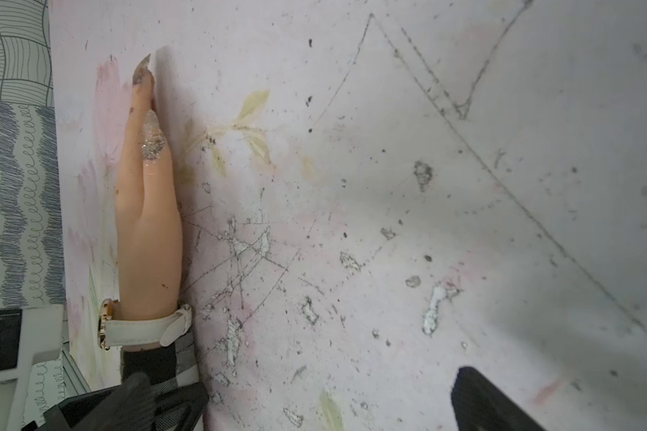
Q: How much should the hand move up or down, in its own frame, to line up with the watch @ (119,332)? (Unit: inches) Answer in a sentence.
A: In the gripper frame, the vertical correction needed to align with the watch @ (119,332) is 3.5 in down.
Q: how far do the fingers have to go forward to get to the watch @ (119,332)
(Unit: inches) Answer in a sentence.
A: For the fingertips to be even with the watch, the arm must advance 4.1 in.
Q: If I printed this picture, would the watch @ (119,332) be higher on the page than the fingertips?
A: Yes.
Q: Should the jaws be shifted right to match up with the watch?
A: no
